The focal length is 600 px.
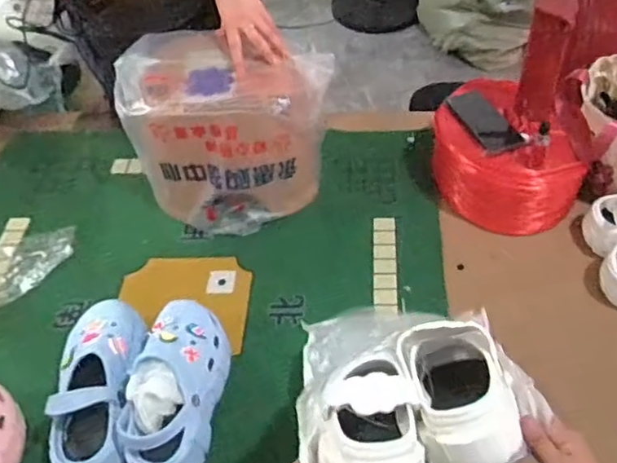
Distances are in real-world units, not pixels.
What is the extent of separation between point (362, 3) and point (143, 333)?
1.719 meters

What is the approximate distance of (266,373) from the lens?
0.885 metres

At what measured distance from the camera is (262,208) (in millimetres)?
1026

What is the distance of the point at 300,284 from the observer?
3.159 ft

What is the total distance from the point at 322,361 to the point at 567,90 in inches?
23.70

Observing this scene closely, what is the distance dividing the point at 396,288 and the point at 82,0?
0.734 meters

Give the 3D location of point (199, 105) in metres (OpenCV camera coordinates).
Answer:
(-0.159, -0.187, 0.919)

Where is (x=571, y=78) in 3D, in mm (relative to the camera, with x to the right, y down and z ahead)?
(440, -256, 957)

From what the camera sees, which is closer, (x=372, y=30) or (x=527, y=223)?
(x=527, y=223)

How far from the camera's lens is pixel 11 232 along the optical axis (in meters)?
1.088

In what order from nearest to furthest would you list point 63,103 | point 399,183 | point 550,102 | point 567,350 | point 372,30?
point 567,350
point 550,102
point 399,183
point 63,103
point 372,30

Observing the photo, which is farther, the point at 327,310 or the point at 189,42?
the point at 189,42

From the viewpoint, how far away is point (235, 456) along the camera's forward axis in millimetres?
825

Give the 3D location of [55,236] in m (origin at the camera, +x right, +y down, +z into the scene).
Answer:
(-0.419, 0.009, 1.066)

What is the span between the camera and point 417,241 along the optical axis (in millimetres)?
990

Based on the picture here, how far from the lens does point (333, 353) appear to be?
80.5 centimetres

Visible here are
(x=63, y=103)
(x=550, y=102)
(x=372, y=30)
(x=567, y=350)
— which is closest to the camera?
(x=567, y=350)

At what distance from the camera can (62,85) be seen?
4.262 ft

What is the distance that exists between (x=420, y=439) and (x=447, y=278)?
16.78 inches

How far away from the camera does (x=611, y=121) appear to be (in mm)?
883

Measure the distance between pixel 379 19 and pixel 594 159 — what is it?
1.496 metres

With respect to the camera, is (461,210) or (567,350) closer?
(567,350)

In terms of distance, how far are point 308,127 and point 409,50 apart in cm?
137.6
